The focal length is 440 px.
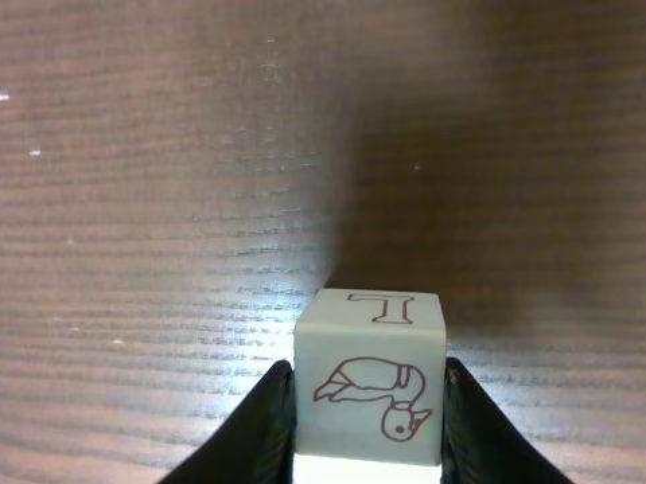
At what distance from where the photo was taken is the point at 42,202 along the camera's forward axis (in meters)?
0.133

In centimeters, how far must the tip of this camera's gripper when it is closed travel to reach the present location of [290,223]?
4.8

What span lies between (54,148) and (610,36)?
14.8 cm

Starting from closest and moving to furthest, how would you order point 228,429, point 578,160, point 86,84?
point 228,429 → point 578,160 → point 86,84

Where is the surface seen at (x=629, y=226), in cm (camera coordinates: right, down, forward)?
(7.4, -0.4, 9.9)

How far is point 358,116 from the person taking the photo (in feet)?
0.359

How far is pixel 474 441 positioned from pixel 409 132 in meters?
0.071

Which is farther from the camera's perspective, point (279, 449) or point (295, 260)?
point (295, 260)

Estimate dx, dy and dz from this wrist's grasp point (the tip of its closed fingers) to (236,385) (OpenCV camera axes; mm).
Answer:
(-33, 6, 33)

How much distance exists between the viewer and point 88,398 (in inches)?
5.47

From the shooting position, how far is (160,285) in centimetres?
12.8

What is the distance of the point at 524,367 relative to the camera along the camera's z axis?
109 mm

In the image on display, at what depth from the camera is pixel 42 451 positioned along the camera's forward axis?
0.477ft

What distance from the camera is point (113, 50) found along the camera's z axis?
4.79 inches

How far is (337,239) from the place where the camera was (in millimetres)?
115

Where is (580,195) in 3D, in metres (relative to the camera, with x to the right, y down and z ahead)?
(0.062, -0.011, 0.100)

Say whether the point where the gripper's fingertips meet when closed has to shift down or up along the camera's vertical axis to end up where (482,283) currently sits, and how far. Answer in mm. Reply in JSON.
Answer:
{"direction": "up", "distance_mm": 24}

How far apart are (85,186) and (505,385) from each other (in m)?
0.128

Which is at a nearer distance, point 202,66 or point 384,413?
point 384,413

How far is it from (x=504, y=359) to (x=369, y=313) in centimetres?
4.3

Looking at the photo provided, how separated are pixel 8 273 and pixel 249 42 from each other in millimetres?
100

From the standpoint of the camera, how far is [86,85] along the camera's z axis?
12.5 cm

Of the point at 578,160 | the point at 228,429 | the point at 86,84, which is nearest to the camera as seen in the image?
the point at 228,429

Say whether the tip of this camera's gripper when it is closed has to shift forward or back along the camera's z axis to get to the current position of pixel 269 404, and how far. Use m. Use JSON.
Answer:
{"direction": "back", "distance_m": 0.020}

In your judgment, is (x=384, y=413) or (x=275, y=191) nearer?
(x=384, y=413)

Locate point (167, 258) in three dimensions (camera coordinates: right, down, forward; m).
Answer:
(-0.043, 0.005, 0.127)

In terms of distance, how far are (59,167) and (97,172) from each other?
12mm
